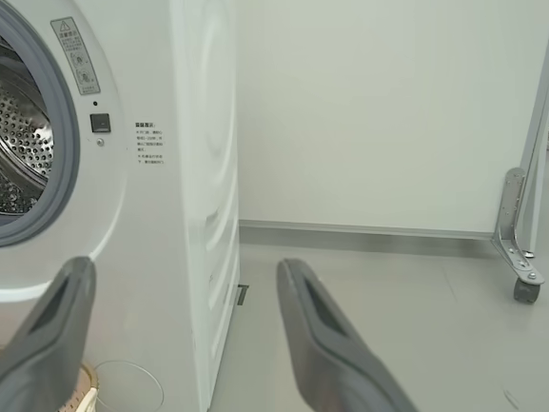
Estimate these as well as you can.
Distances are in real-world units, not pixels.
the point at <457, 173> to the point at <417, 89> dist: 210 mm
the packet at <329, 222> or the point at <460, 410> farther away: not found
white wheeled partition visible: YES
